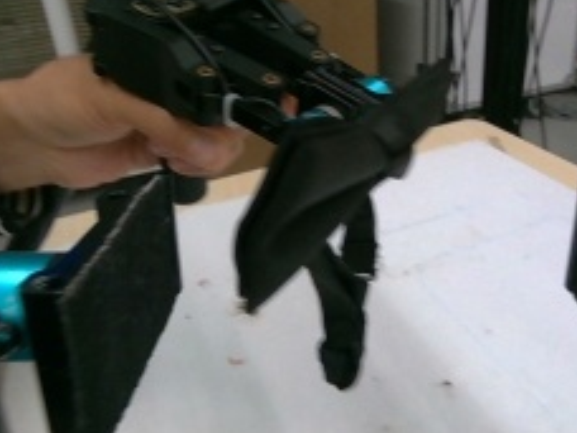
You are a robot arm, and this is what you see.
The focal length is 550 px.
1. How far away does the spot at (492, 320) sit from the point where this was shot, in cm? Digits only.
38.1
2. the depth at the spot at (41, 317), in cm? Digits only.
6.8
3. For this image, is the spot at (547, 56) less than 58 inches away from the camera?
no
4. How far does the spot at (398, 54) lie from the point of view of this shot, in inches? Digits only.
91.2
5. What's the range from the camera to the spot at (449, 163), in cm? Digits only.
60.1
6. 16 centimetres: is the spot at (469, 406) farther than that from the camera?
yes
